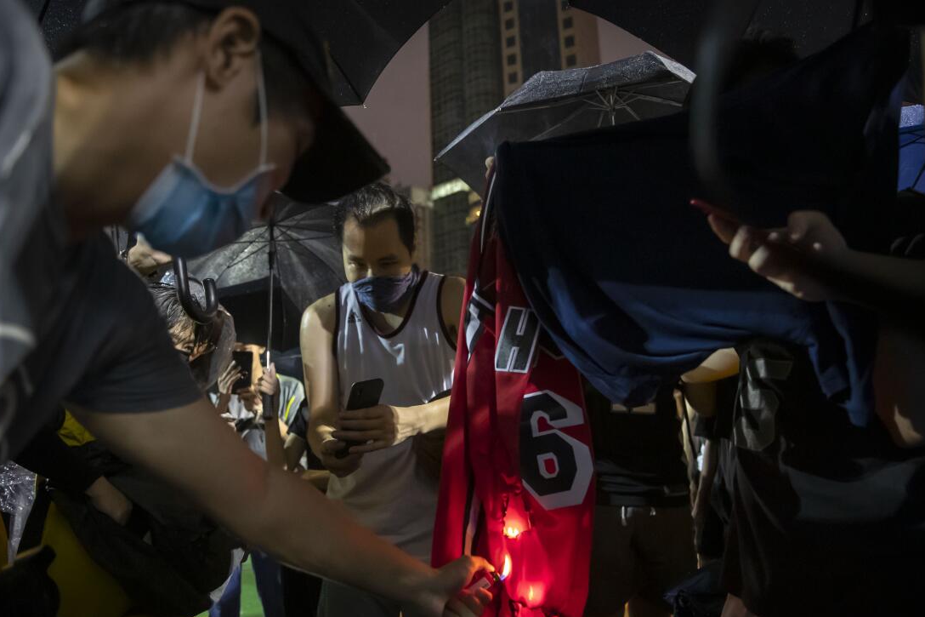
How wide does the navy blue jersey at 668,254 measure?
Answer:
~0.56m.
In the real world, how long is the blue surgical face mask at 200,200?
Answer:
~0.21m.
Which is at a greater distance from the camera, the black umbrella at 571,107 or the blue surgical face mask at 200,200?
Answer:
The black umbrella.
How much is the distance from the black umbrella at 571,107 to the navy blue jersey at 668,254?
Answer:
~1.65m.
